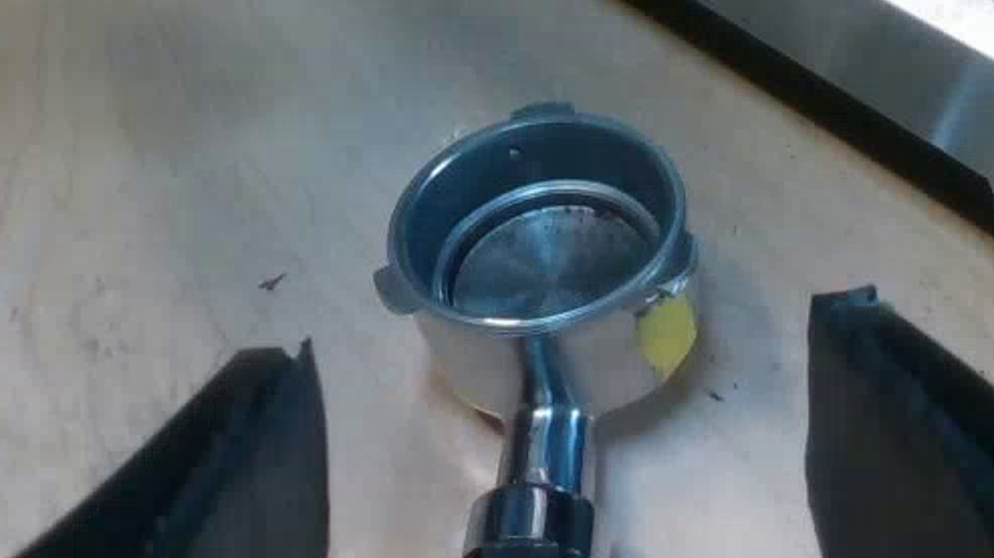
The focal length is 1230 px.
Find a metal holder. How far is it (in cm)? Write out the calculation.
Position in the image: (539, 268)
Opposite edges: (434, 353), (692, 346)
Apparent size = sqrt((692 - 434)**2 + (353 - 346)**2) = 258 px
Actual size ~ 5.0 cm
Depth = focal length * actual size / apparent size = 1230 * 5.0 / 258 = 23.8 cm
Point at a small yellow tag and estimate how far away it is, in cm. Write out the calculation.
Position in the image: (666, 329)
Opposite edges: (643, 357), (693, 307)
Apparent size = sqrt((693 - 643)**2 + (357 - 307)**2) = 71 px
Actual size ~ 1.4 cm
Depth = focal length * actual size / apparent size = 1230 * 1.4 / 71 = 24.3 cm
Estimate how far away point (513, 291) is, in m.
0.253
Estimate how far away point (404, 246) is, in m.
0.242
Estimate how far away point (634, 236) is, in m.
0.258
